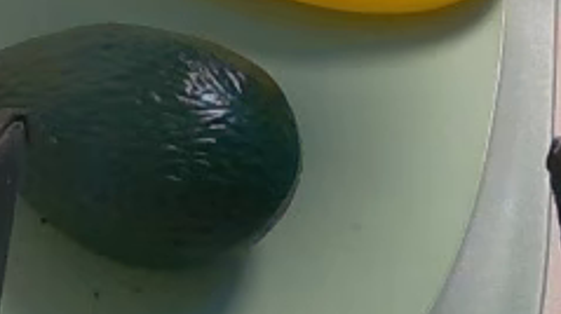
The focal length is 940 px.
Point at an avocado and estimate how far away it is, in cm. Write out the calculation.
Pixel: (160, 134)
Edge pixels: (91, 246), (163, 30)
Span in pixels = √((163 - 91)² + (246 - 30)²) = 228 px
True span ≈ 5.4 cm
Distance from the camera = focal length × true span / span in pixels = 940 × 5.4 / 228 = 22.3 cm
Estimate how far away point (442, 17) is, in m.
0.30
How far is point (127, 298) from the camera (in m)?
0.25
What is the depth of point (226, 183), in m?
0.21
